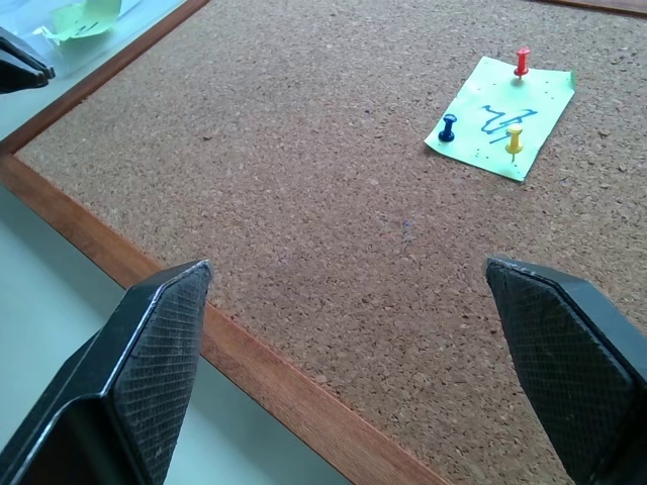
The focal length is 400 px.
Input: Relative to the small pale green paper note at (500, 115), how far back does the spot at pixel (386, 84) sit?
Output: 31 millimeters
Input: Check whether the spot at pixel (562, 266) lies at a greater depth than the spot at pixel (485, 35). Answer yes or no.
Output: No
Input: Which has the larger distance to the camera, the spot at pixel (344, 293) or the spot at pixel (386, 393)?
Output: The spot at pixel (344, 293)
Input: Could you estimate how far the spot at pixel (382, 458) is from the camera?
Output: 128 millimeters
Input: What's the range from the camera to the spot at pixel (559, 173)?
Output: 178 millimeters
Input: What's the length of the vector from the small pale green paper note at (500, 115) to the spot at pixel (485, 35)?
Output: 73 millimeters
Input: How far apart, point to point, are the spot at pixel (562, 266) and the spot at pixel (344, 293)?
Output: 84 millimeters
